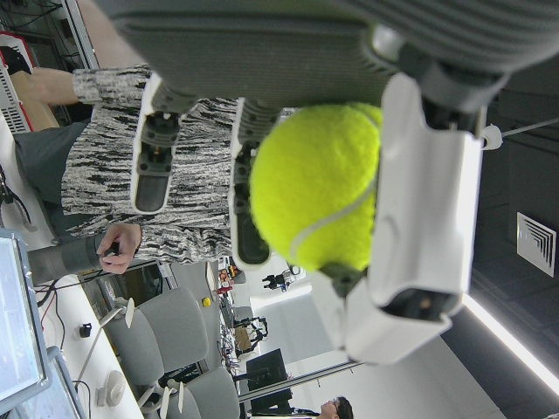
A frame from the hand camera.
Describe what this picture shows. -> A robotic hand with white and dark grey fingers is holding a yellow-green tennis ball in a workroom, with a person in a black and white patterned top, grey chairs and a lit ceiling light behind it.
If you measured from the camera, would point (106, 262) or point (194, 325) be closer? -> Point (106, 262)
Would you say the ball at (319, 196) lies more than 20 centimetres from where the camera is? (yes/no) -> No
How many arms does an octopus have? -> An octopus has eight arms.
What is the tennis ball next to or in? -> The tennis ball is in the grip of the robotic hand, between its fingers.
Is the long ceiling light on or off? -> Switched on
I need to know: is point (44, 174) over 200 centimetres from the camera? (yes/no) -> No
